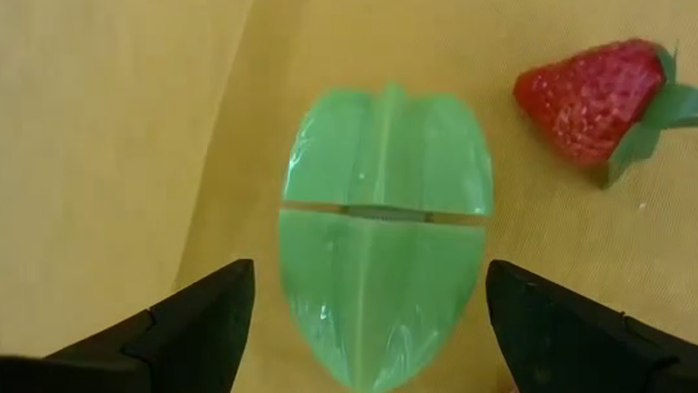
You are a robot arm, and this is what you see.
Q1. The spot at (x=179, y=92) and the spot at (x=441, y=190): which is further from the camera?
A1. the spot at (x=179, y=92)

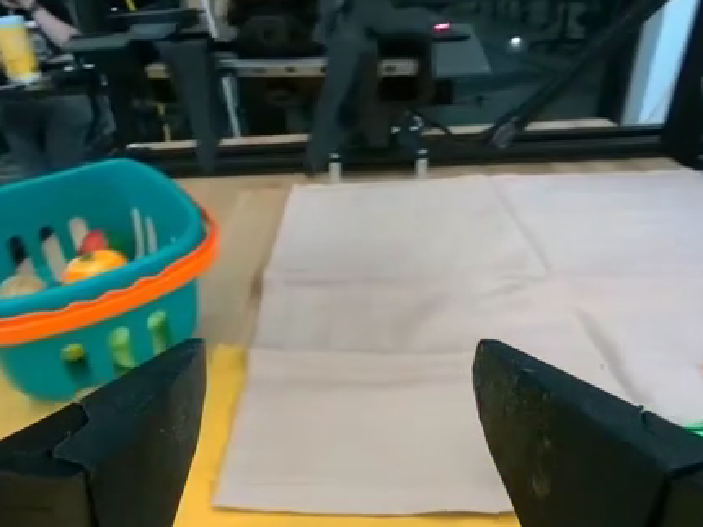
Q2. The spot at (x=361, y=434) and the spot at (x=522, y=239): which is further from the camera?
A2. the spot at (x=522, y=239)

